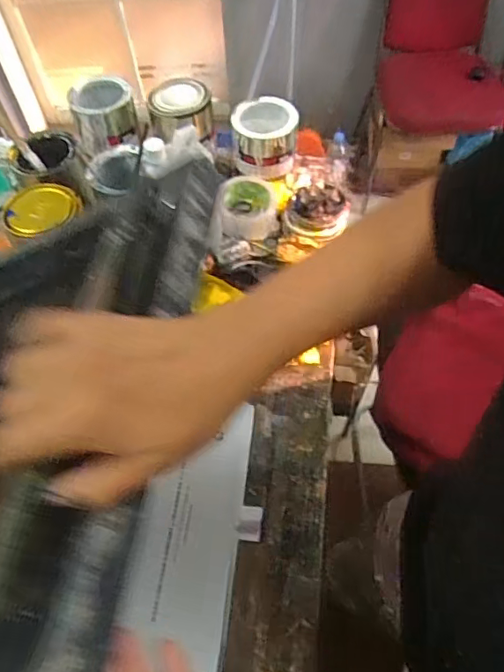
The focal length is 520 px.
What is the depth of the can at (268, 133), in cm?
88.2
